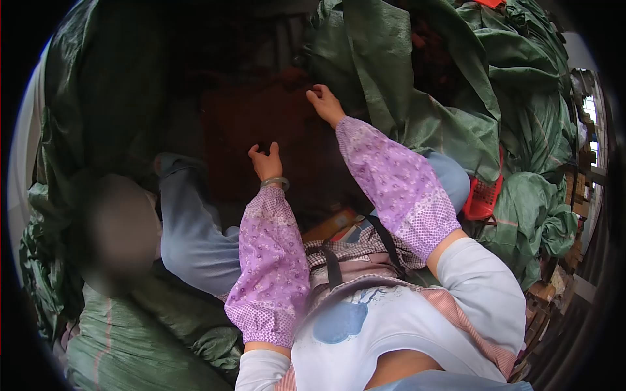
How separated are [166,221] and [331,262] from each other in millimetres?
340

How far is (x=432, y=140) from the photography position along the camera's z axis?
507 mm

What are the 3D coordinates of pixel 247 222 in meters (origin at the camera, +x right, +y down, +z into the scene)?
(-0.116, 0.043, 0.323)

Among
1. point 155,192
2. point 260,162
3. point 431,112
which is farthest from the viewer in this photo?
point 155,192

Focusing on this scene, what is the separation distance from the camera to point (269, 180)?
38.0 cm

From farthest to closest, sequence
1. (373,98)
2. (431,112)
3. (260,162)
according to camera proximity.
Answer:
(431,112) → (373,98) → (260,162)

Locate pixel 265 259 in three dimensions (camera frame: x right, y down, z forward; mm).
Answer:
(-77, 95, 290)

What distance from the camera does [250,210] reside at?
329 millimetres

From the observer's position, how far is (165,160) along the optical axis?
53.7 centimetres

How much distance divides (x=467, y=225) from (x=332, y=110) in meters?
0.914

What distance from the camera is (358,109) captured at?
21.96 inches

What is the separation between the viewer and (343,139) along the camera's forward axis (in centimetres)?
36.3

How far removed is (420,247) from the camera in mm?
241

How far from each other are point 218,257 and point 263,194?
145 millimetres

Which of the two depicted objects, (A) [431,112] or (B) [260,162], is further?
(A) [431,112]

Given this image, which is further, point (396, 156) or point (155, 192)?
point (155, 192)

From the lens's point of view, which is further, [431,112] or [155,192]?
[155,192]

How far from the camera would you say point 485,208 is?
83.2cm

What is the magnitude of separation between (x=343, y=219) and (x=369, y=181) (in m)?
0.366

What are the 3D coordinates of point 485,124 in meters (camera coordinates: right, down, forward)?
(0.621, -0.266, 0.506)

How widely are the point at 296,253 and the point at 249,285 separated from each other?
0.098m

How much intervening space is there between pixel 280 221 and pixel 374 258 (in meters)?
0.202

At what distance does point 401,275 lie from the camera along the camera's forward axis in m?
0.402
